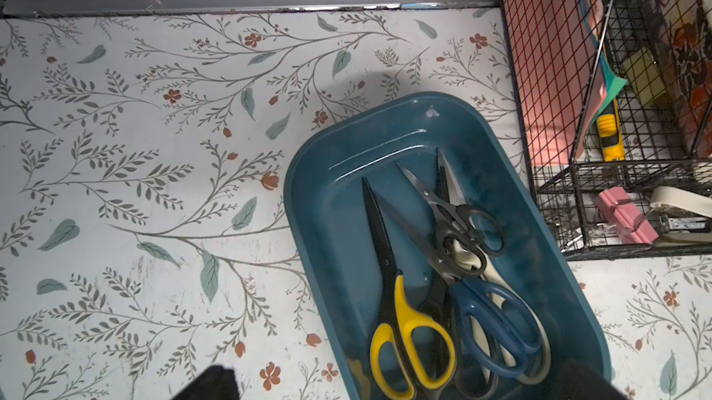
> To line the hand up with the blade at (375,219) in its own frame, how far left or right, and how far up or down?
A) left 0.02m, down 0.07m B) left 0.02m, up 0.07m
A
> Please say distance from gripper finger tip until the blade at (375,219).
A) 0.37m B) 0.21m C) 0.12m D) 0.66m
B
